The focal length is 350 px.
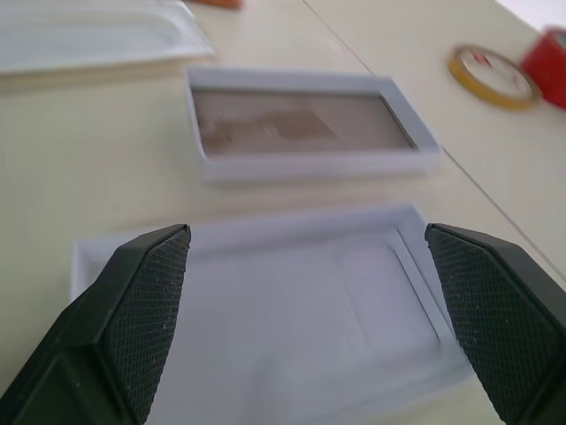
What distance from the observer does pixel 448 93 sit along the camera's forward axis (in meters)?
0.354

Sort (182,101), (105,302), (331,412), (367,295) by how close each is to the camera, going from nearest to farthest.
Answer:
(105,302)
(331,412)
(367,295)
(182,101)

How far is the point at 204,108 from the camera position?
0.253m

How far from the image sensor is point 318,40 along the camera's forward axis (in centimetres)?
35.7

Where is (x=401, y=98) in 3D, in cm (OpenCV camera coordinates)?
(10.9, -10.1, 31.3)

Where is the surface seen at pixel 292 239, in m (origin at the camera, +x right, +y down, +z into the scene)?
(0.008, 0.016, 0.201)

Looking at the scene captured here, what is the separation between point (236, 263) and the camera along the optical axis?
17.9 centimetres

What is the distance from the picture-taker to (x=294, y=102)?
0.285 meters

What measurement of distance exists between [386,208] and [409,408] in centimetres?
11.4

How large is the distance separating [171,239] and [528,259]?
78mm

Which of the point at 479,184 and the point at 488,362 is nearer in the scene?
the point at 488,362

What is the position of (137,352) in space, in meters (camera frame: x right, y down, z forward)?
(-0.026, 0.026, 0.065)

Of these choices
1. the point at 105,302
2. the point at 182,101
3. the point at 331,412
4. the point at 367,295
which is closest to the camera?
the point at 105,302

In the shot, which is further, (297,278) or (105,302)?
(297,278)

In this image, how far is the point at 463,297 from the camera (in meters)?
0.082

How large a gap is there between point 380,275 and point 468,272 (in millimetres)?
124

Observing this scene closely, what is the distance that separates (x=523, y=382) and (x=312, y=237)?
0.148 m

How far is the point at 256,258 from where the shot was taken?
0.185 meters

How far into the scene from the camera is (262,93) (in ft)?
0.926

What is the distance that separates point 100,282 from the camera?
0.212 feet

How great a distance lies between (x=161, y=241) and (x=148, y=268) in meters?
0.013

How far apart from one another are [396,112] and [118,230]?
0.805 ft
